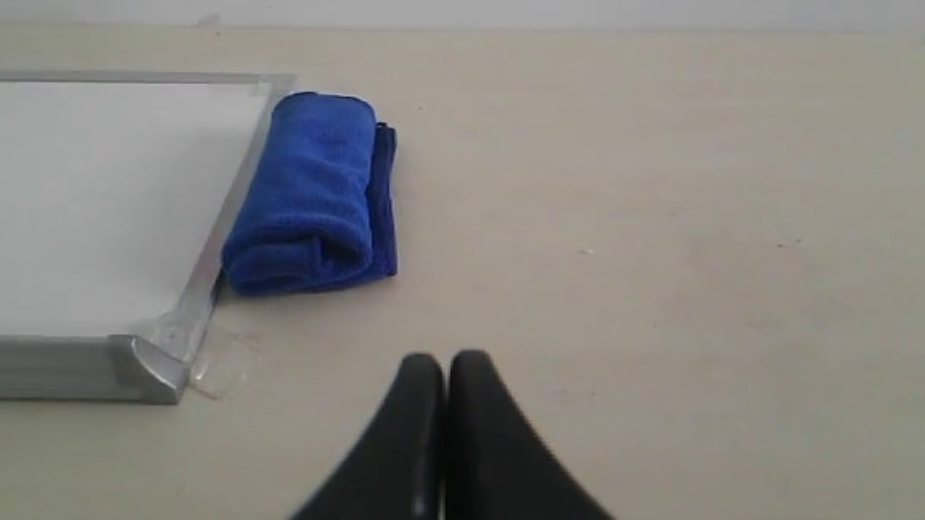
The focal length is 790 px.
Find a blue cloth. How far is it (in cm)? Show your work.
Location: (308, 192)
Opposite edges: (249, 195), (392, 193)
Size in the image = √((392 − 249)² + (195 − 193)²) = 143 px
Physical size ≈ 8.0 cm
Depth = focal length × physical size ÷ size in the image = 790 × 8.0 ÷ 143 = 44.2 cm
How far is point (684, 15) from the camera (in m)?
0.649
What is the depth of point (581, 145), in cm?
51.1
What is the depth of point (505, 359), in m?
0.360
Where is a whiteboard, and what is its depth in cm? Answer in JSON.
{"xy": [78, 206], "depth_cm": 45.7}
